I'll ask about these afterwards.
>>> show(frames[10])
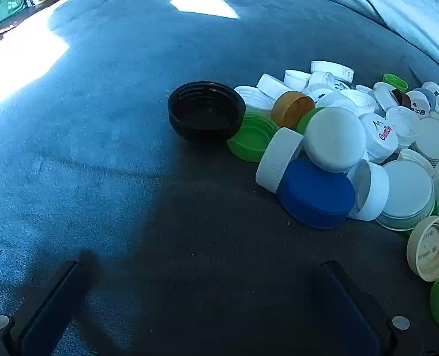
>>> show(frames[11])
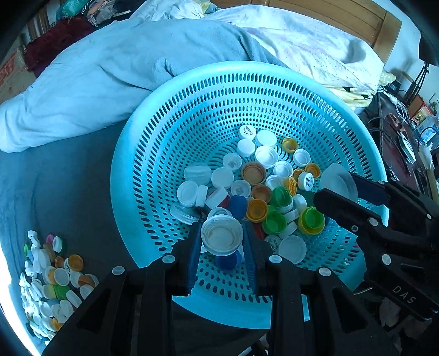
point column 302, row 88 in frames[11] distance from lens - 9 in
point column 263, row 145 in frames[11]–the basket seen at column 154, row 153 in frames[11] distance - 7 in
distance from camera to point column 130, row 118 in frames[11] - 7 in
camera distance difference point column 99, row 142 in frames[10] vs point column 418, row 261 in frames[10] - 2 in
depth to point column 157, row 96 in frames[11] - 8 in
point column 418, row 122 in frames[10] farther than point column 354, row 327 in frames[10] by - 4 in
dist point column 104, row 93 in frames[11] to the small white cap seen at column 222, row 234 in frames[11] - 17 in
